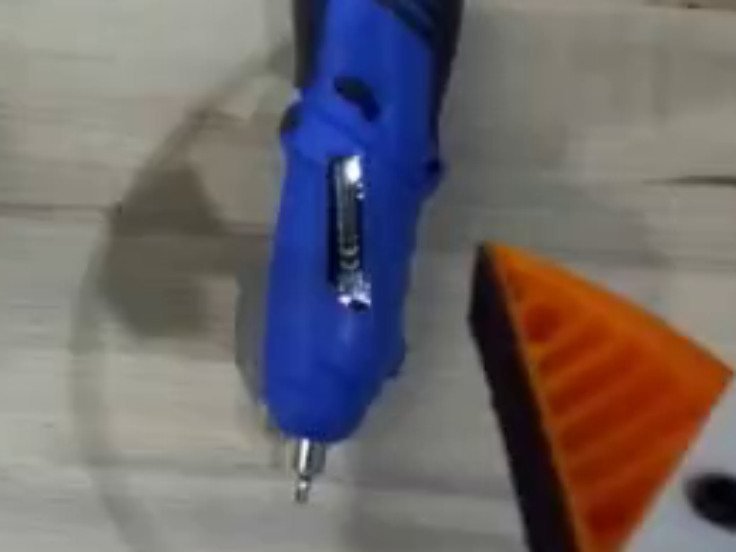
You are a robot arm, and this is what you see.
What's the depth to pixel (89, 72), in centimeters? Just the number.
35.6
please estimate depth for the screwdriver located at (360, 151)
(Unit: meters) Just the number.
0.328
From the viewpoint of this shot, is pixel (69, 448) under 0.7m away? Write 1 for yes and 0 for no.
1
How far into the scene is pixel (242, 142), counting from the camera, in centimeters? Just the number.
36.5
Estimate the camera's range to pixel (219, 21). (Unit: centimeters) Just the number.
35.8
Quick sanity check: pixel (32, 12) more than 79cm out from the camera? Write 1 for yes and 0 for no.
0
